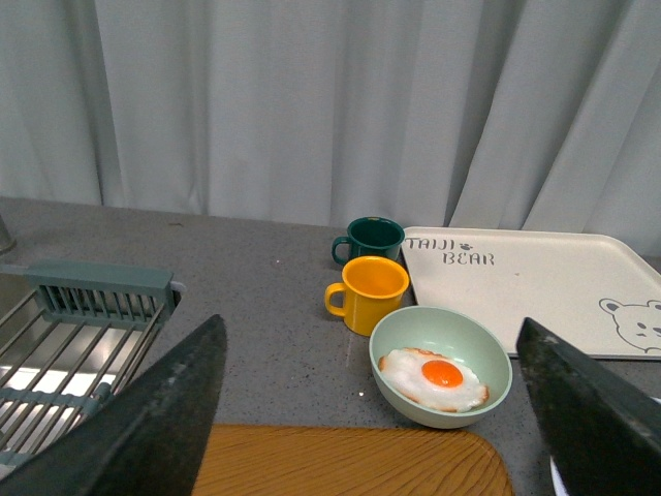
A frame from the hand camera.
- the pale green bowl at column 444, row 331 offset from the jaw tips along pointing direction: 26.3 centimetres
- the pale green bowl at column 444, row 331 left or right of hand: right
